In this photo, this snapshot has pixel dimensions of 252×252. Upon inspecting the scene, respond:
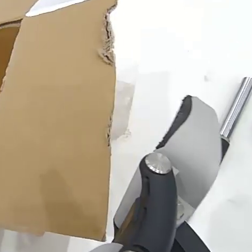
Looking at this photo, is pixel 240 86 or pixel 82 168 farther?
pixel 240 86

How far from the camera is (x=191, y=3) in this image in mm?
443

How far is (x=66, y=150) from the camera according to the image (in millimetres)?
196

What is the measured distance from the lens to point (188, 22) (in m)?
0.428

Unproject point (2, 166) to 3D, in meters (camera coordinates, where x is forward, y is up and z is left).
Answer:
(0.208, -0.037, 0.106)

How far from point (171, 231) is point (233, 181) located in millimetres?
266

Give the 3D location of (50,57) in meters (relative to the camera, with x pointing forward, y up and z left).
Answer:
(0.240, 0.066, 0.075)

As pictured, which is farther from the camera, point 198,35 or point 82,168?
point 198,35

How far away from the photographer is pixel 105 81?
0.680 feet

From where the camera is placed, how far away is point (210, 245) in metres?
0.304

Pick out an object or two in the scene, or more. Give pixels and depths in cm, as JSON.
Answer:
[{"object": "metal rod", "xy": [237, 106], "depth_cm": 35.2}]

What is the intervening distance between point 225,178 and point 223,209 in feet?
0.107

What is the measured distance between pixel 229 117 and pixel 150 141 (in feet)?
0.325

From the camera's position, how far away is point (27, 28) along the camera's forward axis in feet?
0.888

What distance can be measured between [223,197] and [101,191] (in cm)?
18.7

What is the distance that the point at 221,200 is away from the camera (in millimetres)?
320

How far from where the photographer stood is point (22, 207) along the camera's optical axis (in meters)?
0.190

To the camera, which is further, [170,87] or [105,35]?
[170,87]
